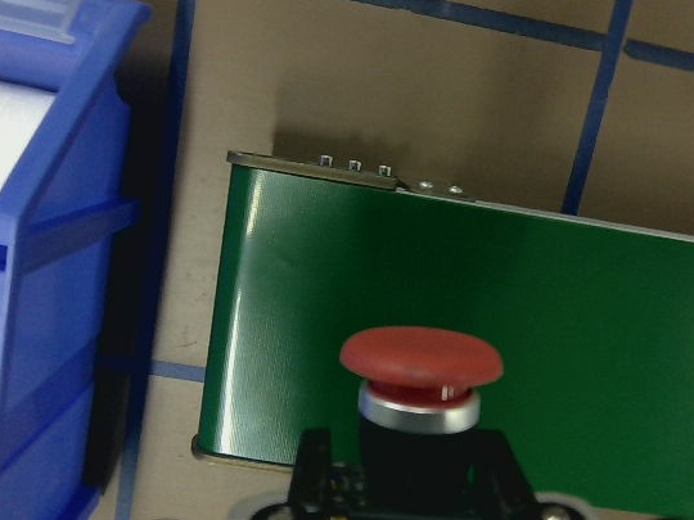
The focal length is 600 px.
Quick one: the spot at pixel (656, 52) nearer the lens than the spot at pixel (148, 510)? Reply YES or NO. YES
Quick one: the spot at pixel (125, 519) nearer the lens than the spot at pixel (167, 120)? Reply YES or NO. NO
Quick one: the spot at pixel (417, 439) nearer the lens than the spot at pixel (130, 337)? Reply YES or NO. YES
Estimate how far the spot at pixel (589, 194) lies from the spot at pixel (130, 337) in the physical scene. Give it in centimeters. 29.2 centimetres
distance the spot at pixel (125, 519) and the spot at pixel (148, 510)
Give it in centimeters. 1.7 centimetres
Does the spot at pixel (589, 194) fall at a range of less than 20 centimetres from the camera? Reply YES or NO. NO
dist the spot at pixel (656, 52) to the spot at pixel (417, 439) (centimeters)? 30.3 centimetres
